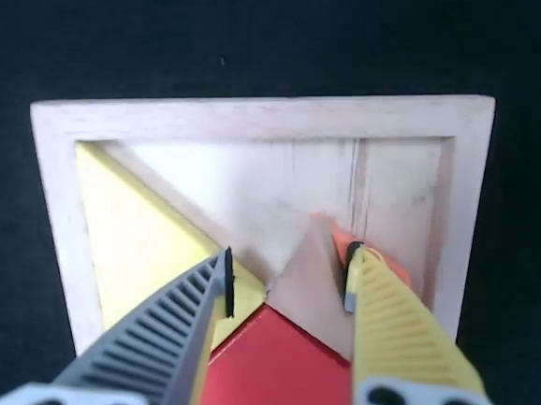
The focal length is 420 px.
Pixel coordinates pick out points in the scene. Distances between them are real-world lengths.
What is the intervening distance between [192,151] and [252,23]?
0.038 metres

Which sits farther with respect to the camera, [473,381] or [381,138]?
[381,138]

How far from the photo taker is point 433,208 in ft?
0.439

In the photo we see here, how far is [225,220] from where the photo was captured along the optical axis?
0.129m

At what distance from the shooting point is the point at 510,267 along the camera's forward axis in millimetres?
142

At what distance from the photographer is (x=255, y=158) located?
12.4cm

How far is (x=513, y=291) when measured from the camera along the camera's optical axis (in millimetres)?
146

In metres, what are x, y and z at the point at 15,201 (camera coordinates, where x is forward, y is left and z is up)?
(0.121, 0.074, 0.000)

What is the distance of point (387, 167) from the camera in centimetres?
12.8

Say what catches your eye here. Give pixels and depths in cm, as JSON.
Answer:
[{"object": "yellow triangle", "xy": [140, 232], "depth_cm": 12.4}, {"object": "red triangle", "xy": [276, 362], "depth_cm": 13.8}]

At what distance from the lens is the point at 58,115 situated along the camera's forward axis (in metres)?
0.110

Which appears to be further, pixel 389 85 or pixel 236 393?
pixel 236 393

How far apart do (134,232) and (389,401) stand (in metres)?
0.082

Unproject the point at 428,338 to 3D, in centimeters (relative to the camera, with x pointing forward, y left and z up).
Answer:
(9.2, -3.3, -2.9)

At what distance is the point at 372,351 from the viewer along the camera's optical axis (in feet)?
0.293

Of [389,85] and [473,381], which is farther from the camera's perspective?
[389,85]

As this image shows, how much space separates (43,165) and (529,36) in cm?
13.7
